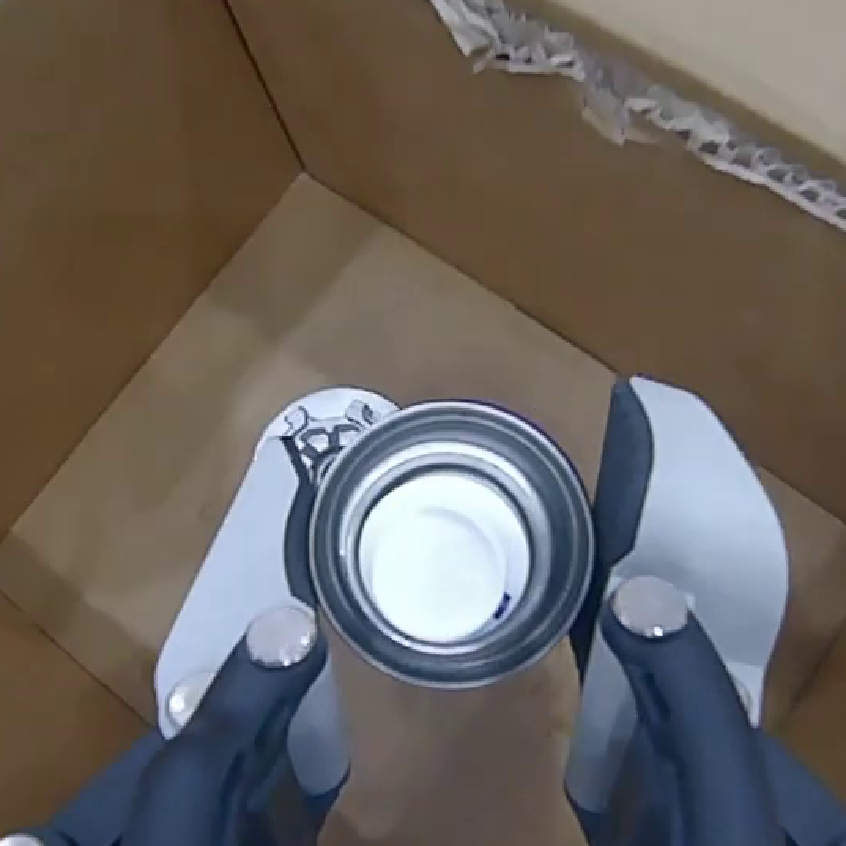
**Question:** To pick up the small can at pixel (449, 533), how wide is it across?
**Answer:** about 39 millimetres

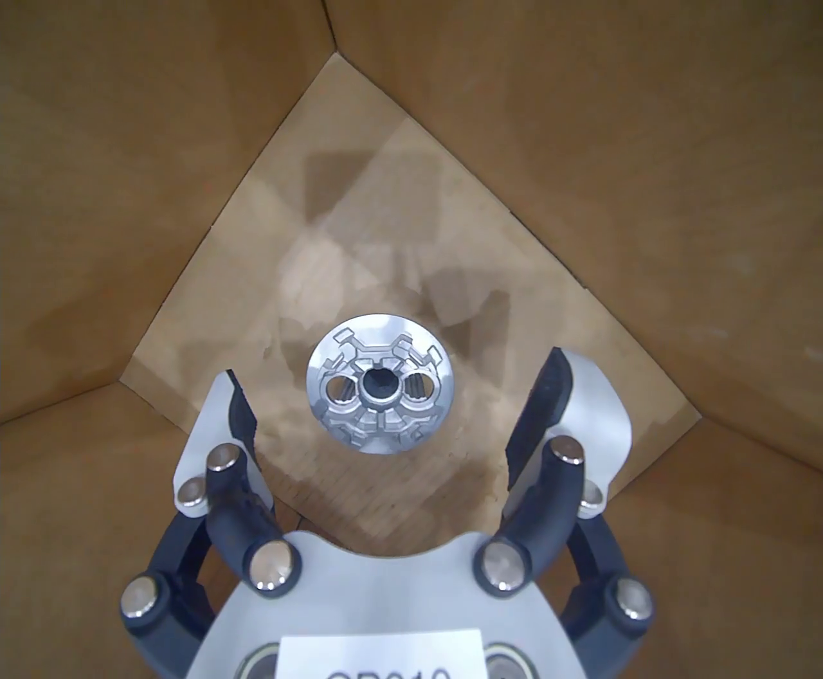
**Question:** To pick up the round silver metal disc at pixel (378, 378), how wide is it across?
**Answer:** about 55 millimetres

